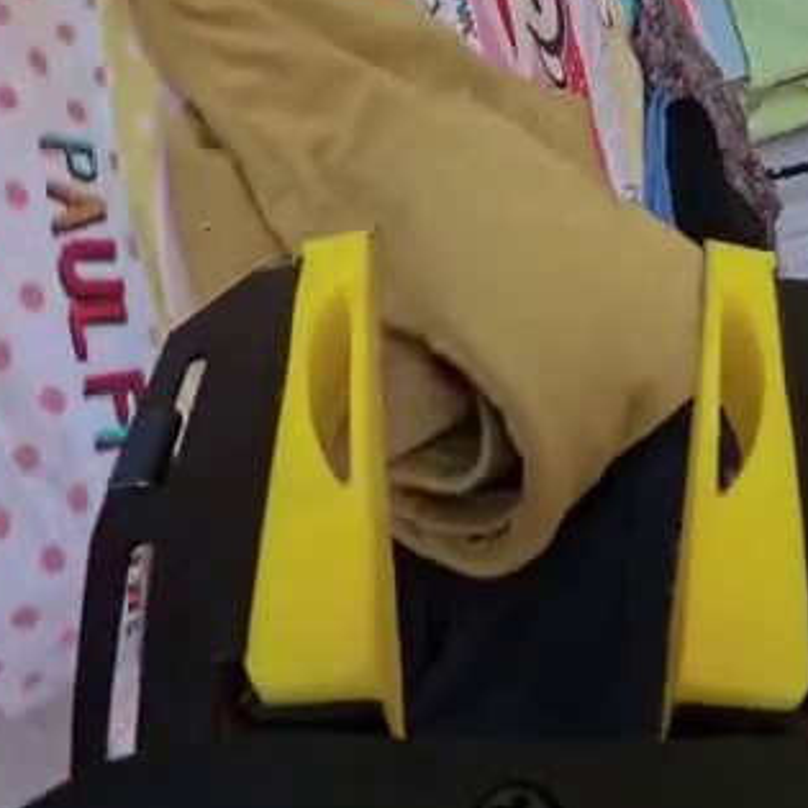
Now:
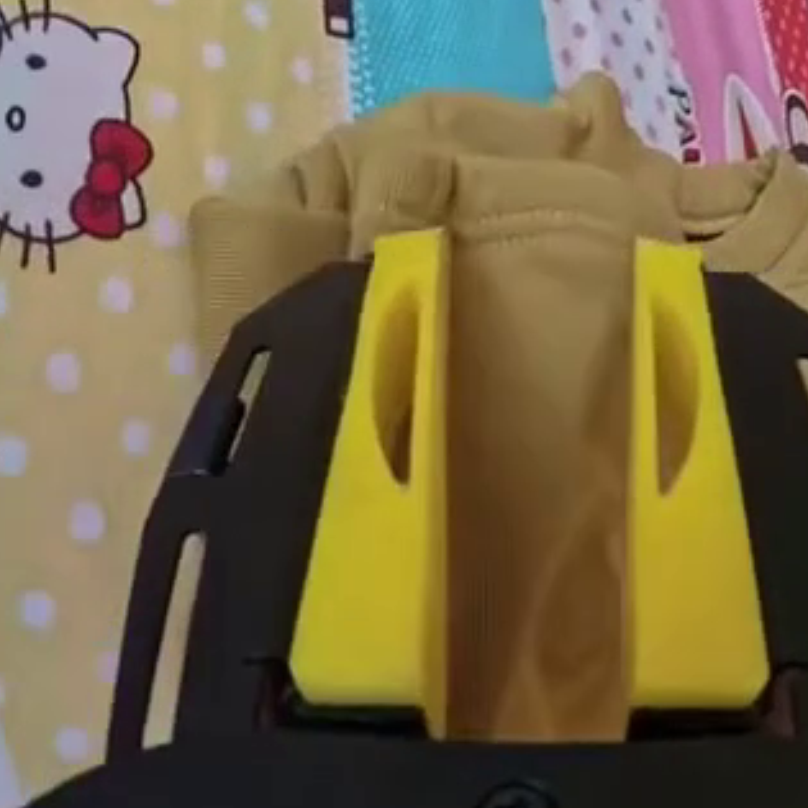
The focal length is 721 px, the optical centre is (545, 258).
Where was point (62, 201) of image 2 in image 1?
out of view
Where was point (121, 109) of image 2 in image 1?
out of view
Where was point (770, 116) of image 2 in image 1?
out of view
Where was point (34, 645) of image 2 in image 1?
out of view
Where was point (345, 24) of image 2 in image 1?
out of view
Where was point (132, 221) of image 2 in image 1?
out of view
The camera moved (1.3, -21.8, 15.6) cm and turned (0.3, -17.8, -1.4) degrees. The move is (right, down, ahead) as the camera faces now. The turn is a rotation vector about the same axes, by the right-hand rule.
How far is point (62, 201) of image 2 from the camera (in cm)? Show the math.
Match in image 1: out of view, so can't triangulate
Estimated depth ≈ 12.4 cm
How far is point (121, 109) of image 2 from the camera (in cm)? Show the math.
Match in image 1: out of view, so can't triangulate
Estimated depth ≈ 13.7 cm
